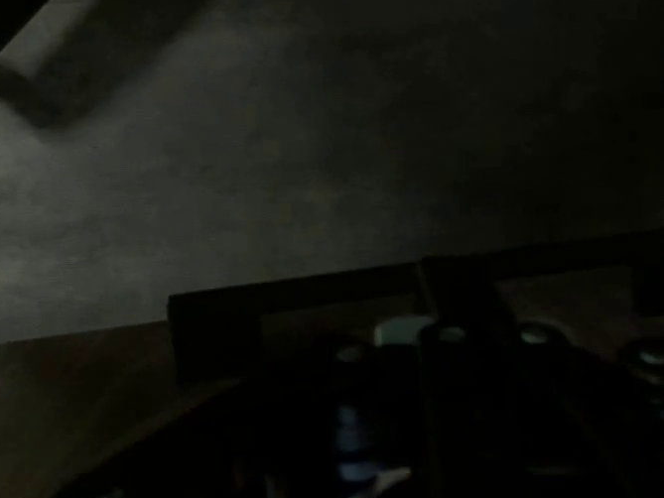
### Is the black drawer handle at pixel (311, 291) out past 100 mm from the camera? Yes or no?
yes

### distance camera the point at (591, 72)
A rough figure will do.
1081 mm

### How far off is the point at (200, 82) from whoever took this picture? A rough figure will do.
1023 mm

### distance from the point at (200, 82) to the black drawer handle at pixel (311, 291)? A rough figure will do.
796 mm

